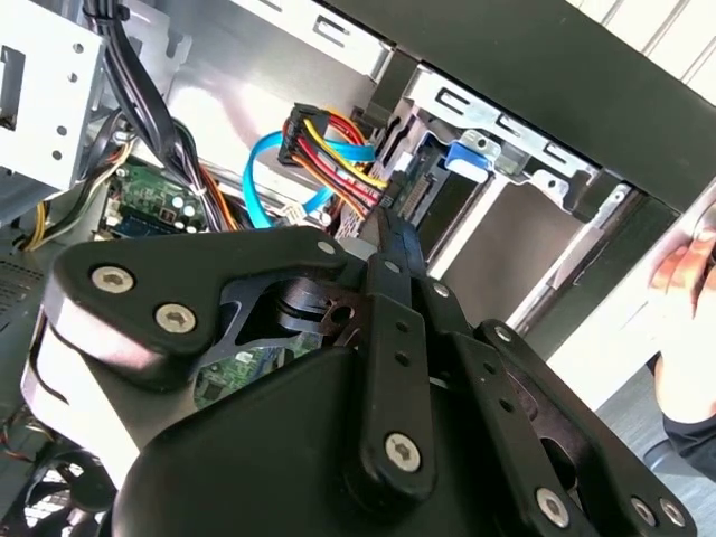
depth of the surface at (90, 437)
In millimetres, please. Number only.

69

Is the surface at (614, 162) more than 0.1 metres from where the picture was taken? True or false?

True.

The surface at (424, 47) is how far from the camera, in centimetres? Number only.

14.4

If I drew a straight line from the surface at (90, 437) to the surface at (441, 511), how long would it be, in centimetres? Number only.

5.6

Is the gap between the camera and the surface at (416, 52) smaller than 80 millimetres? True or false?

False.

